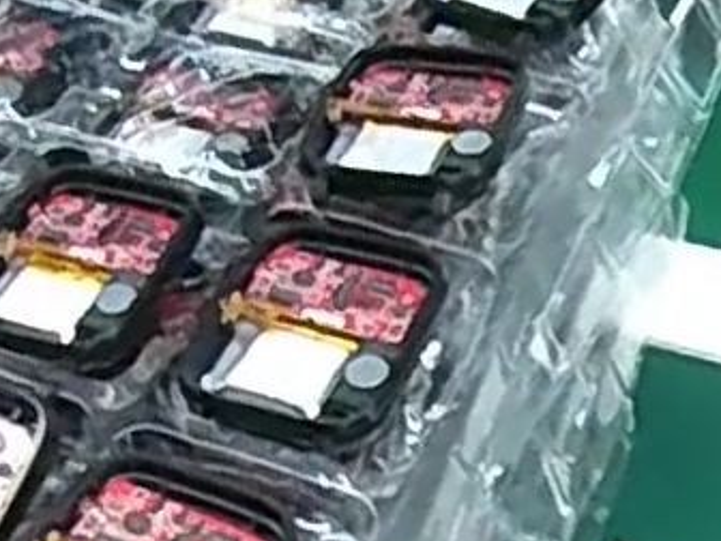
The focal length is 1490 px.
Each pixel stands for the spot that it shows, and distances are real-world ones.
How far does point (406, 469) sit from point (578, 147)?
94 millimetres

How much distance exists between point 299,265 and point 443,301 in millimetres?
27

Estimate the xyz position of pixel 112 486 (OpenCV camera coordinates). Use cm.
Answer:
(-3.9, 3.4, 23.0)

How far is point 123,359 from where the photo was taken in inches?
10.14

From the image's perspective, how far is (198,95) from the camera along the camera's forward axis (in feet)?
1.056

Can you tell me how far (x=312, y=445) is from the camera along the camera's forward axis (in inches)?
9.43

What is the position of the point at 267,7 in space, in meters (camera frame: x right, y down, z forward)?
(-0.022, -0.062, 0.350)

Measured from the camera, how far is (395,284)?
26.5 cm

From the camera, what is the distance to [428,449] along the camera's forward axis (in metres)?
0.254

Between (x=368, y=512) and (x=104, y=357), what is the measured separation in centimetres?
5.3

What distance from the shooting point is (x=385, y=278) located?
0.266m

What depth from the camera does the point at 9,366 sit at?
25.0cm

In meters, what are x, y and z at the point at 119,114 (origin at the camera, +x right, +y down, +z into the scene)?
(-0.052, -0.034, 0.317)

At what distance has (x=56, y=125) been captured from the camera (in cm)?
30.3

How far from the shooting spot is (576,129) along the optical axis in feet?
1.027
